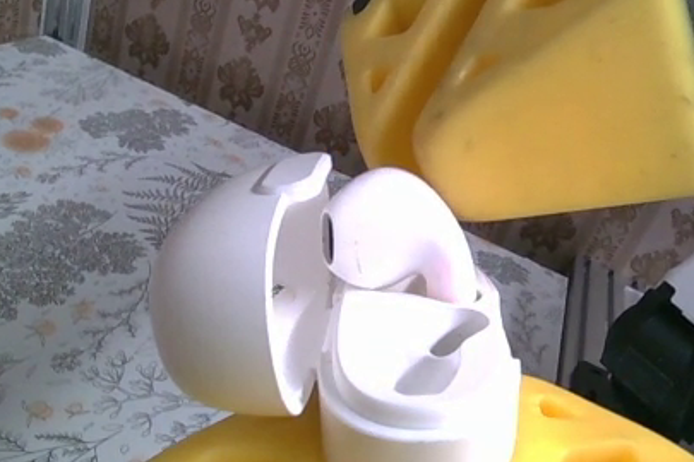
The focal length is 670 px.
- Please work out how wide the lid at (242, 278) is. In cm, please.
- About 2.0 cm.
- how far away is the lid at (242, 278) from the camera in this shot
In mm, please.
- About 59 mm.
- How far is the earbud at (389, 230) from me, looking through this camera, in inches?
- About 3.2 in.
